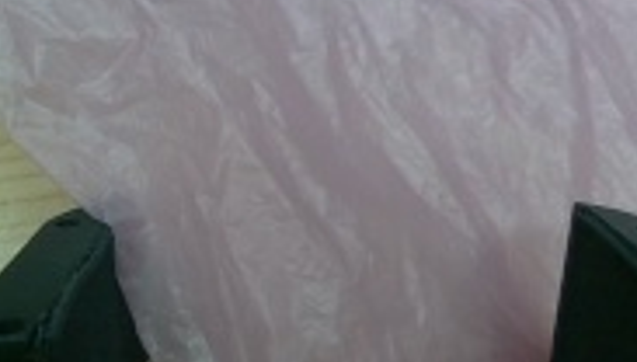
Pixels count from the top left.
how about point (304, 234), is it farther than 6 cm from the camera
yes
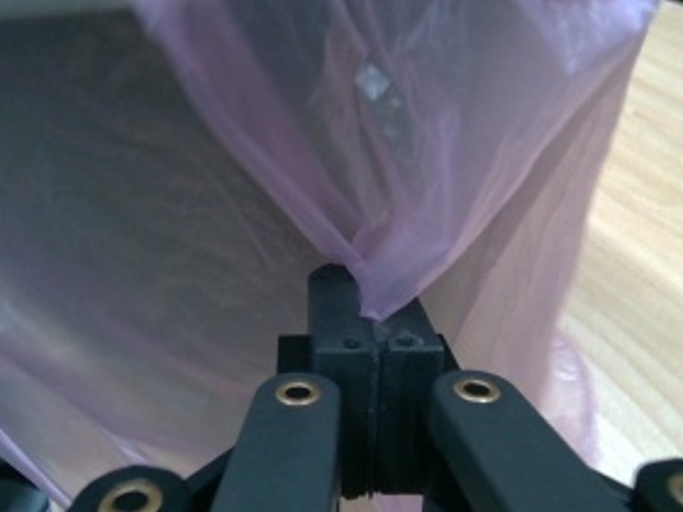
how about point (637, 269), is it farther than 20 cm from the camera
yes
